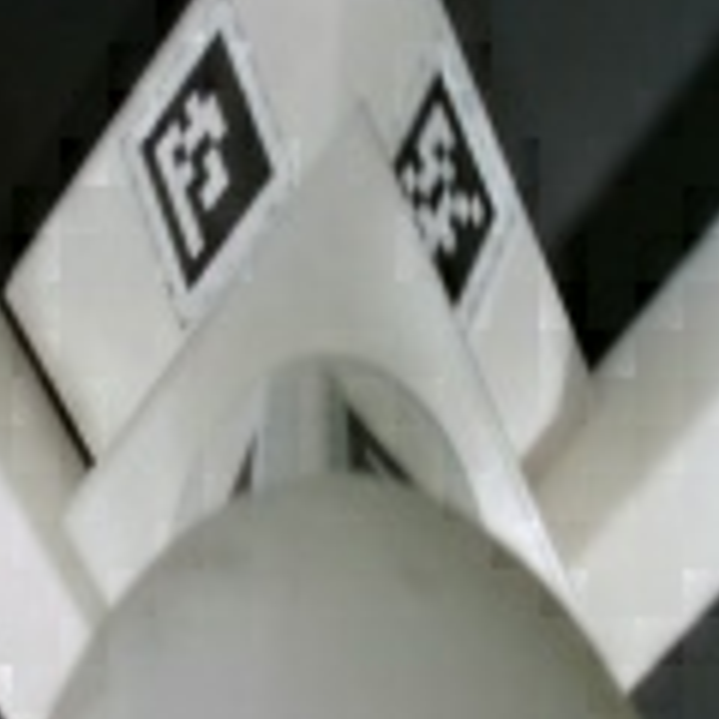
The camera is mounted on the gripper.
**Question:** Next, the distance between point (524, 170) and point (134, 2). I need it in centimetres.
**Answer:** 8.0 cm

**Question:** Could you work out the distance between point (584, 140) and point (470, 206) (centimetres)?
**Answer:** 3.0 cm

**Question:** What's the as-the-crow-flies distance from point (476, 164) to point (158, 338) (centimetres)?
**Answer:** 6.3 cm

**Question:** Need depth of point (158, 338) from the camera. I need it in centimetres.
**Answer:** 18.2 cm

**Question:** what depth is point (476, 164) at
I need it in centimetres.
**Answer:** 18.2 cm

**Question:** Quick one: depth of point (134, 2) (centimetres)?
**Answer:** 18.1 cm

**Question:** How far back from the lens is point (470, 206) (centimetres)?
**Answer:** 18.2 cm

